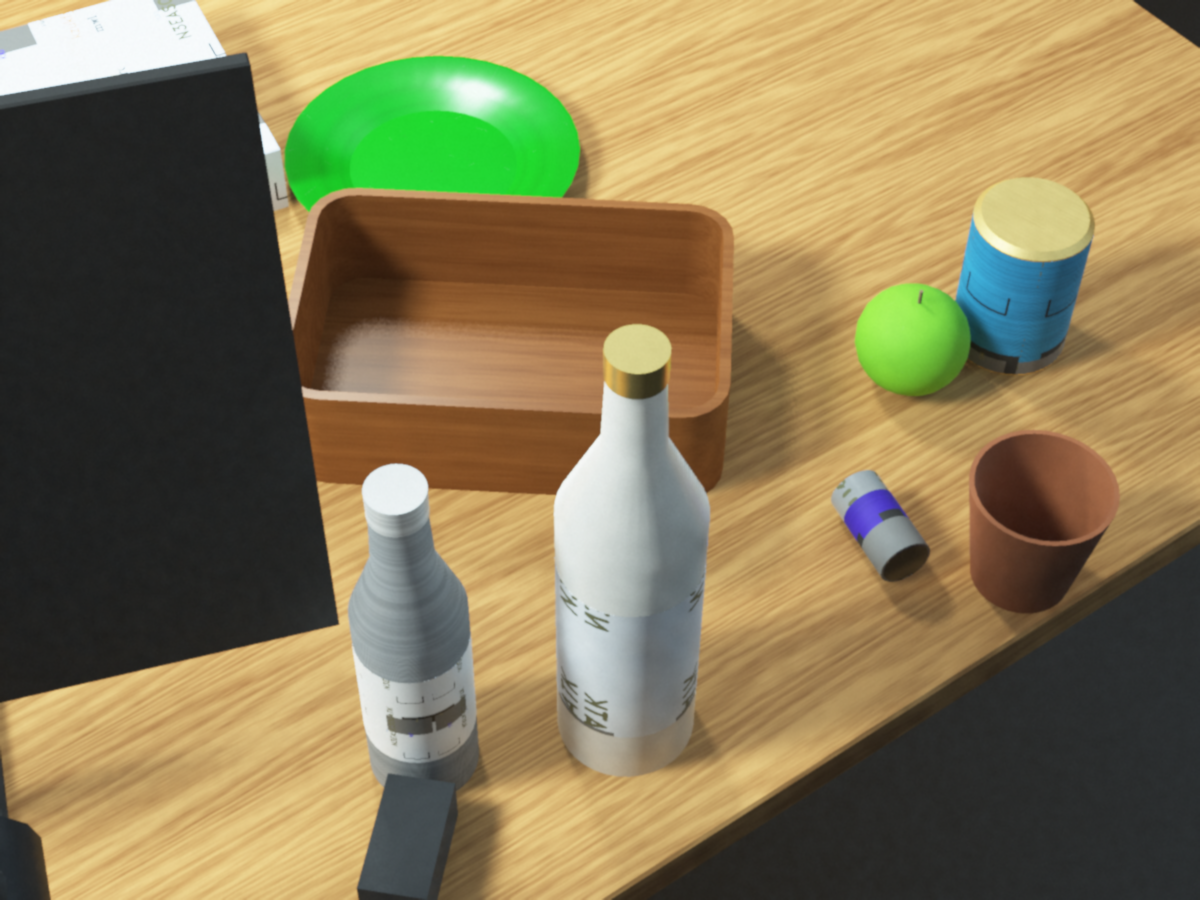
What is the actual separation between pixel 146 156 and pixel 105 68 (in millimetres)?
649

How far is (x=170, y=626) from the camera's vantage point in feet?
3.307

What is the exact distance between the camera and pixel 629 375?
87.6 centimetres

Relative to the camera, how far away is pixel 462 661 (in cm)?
100.4

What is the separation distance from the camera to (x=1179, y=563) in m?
2.039

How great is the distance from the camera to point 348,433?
1.184m

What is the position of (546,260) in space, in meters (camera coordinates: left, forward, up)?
(0.035, 1.309, 0.124)

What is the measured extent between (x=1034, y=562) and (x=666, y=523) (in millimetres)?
271

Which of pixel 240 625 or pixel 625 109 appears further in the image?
pixel 625 109

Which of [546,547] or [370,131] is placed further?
[370,131]

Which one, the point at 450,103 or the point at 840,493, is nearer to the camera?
the point at 840,493

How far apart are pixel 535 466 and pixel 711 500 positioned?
0.361ft

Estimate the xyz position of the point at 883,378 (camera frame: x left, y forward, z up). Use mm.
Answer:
(-176, 1242, 44)

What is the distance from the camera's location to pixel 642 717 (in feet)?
3.429

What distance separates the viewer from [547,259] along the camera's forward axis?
1.308 m

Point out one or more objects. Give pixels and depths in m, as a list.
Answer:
- bin [501, 331]: 1.301 m
- plate [433, 132]: 1.425 m

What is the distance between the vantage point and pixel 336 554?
1.186 meters

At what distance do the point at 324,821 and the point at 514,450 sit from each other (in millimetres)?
250
